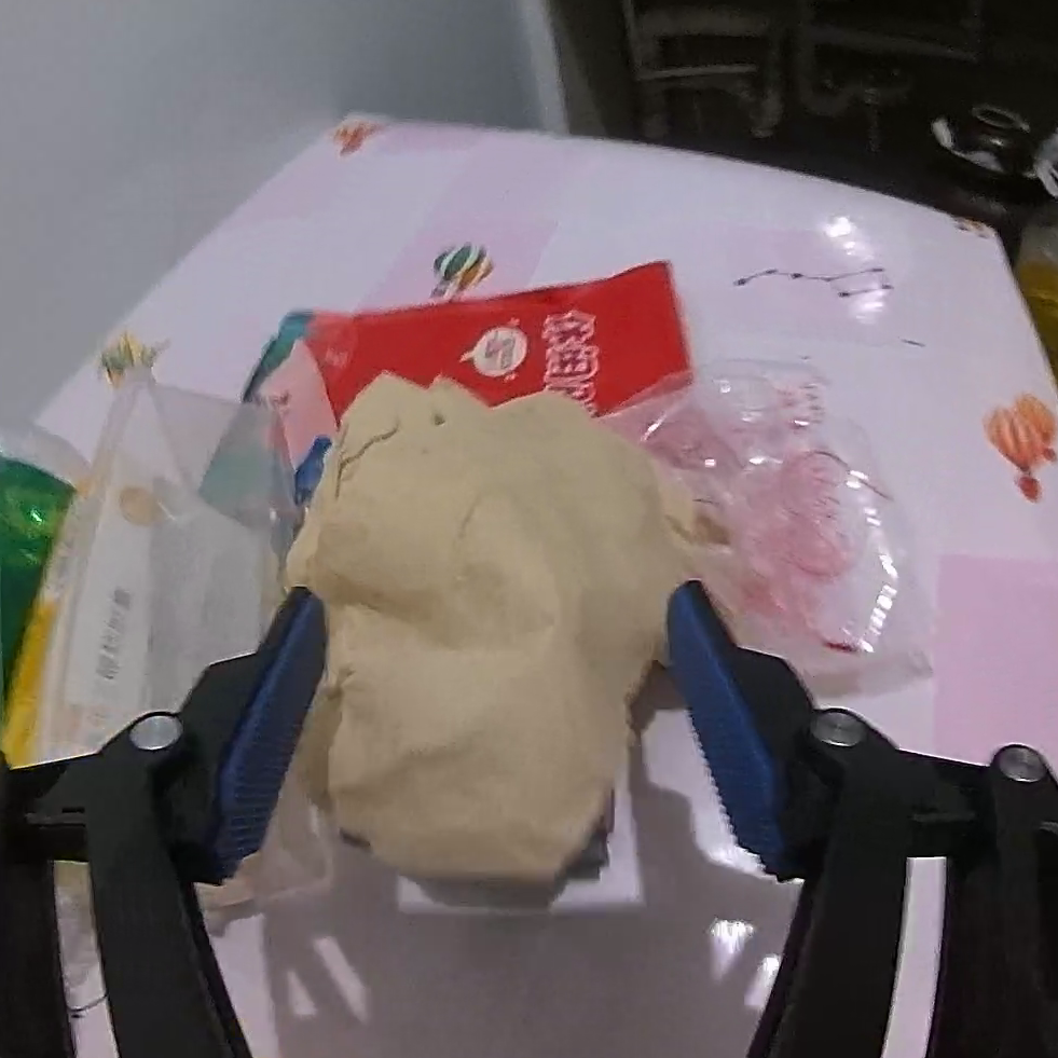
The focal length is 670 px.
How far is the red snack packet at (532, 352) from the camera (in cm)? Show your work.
Real span ≈ 16.9 cm
Edge pixels: (324, 383), (683, 330)
Span in the image = √((683 − 324)² + (383 − 330)²) = 363 px
Distance from the camera = focal length × real span / span in the image = 670 × 16.9 / 363 = 31.2 cm
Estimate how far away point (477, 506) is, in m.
0.14
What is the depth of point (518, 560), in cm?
12.8
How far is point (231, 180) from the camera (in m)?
0.53
